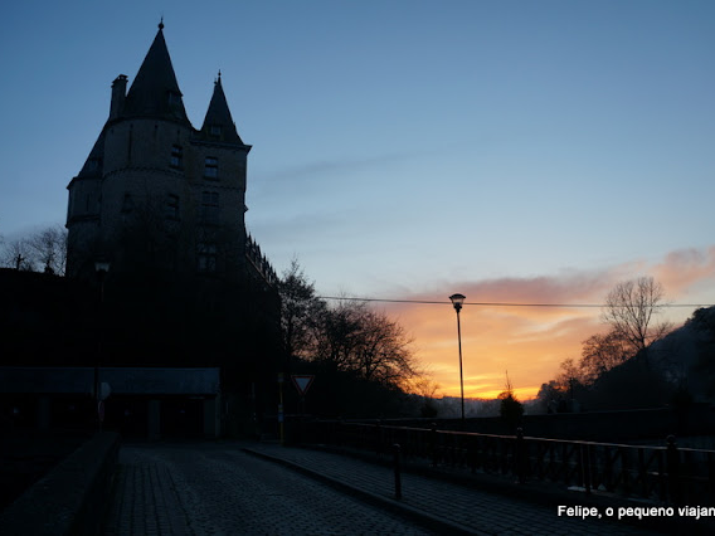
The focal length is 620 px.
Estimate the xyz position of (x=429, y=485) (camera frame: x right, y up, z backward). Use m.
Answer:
(1.59, -4.78, -13.65)

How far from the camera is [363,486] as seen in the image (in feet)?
43.8

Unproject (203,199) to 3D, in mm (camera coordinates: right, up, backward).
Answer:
(-16955, 7536, -67635)

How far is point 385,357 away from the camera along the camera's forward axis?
51302 mm

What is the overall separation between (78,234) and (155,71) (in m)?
20.0

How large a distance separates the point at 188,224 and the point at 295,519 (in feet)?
168

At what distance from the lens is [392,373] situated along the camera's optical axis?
169ft

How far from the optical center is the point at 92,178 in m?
70.3

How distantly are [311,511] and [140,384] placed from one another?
3333 centimetres

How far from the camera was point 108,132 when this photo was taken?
64.5 meters

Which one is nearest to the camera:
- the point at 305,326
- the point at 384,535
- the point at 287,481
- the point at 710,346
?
the point at 384,535

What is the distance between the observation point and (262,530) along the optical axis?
915 cm

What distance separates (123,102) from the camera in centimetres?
6505

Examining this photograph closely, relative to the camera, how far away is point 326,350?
50.1 m

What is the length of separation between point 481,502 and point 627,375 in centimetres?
6934

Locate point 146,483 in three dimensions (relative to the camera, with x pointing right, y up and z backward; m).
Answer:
(-4.96, -5.08, -14.45)

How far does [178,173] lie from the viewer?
6435 centimetres

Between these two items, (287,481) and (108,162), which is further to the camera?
(108,162)

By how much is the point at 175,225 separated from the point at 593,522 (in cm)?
5812

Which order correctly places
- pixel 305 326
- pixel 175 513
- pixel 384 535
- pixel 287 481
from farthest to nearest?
pixel 305 326 → pixel 287 481 → pixel 175 513 → pixel 384 535

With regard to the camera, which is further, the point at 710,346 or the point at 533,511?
the point at 710,346

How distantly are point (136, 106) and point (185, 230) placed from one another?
1619cm

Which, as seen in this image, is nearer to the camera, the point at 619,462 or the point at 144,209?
the point at 619,462
